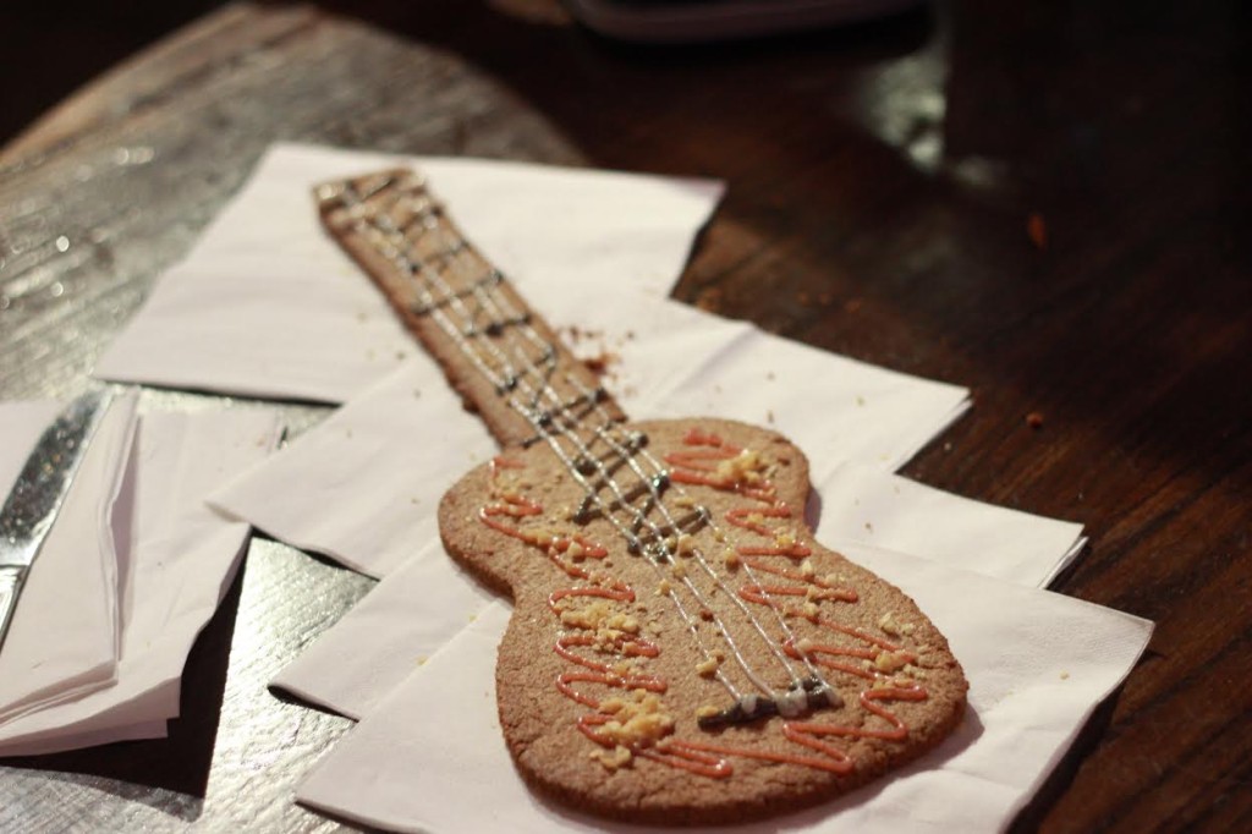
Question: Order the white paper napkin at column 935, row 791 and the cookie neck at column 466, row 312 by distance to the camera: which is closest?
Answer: the white paper napkin

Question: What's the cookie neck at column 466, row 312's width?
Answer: about 29 mm

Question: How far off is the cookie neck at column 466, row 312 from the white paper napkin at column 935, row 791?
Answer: about 209 mm

